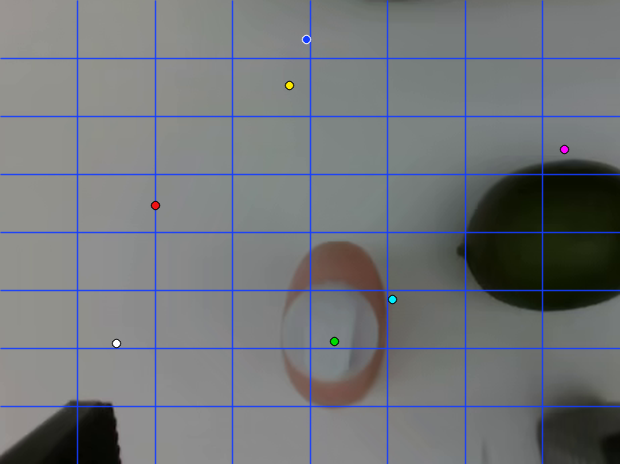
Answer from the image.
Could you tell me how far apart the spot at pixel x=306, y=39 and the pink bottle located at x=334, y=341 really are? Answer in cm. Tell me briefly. 18.5 cm
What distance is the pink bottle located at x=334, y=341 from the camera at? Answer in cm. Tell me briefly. 22.5 cm.
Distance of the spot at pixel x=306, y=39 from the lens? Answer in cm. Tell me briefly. 36.7 cm, roughly.
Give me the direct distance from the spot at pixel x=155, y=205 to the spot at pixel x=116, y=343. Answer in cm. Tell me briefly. My estimate is 6.0 cm.
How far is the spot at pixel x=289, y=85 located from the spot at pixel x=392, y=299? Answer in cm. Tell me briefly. Straight line: 10.6 cm.
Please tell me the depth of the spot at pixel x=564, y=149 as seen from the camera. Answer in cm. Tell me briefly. Around 34.8 cm.
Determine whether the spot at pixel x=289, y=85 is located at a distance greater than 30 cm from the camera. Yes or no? Yes.
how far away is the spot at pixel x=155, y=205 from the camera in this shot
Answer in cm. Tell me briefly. Close to 35.7 cm.
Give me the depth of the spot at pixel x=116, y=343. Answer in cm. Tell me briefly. 34.7 cm from the camera.
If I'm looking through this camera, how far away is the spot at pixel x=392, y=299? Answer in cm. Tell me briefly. 34.1 cm, roughly.
